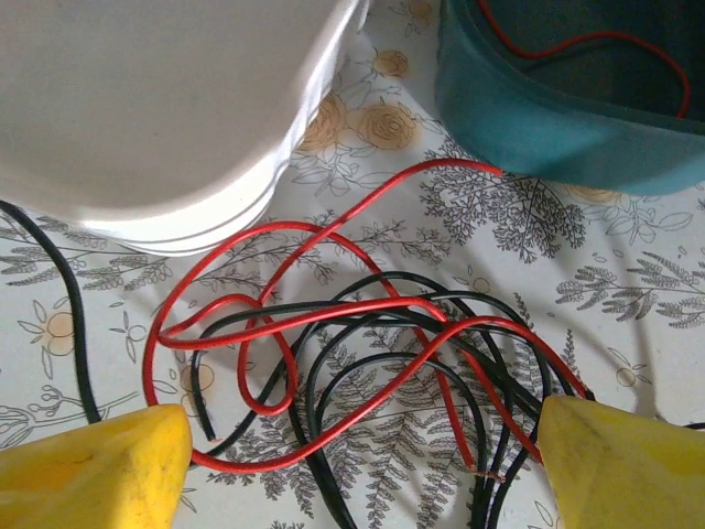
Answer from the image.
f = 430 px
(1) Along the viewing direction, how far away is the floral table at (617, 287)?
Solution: 19.8 centimetres
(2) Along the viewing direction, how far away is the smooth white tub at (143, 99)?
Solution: 20.0 centimetres
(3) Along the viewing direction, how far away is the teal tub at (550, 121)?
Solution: 15.5 centimetres
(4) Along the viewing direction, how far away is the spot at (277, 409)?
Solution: 15.8 centimetres
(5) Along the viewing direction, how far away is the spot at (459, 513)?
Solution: 16.2 centimetres
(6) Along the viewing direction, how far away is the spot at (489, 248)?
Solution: 19.7 centimetres
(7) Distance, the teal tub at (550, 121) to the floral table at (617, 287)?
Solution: 9.1 centimetres
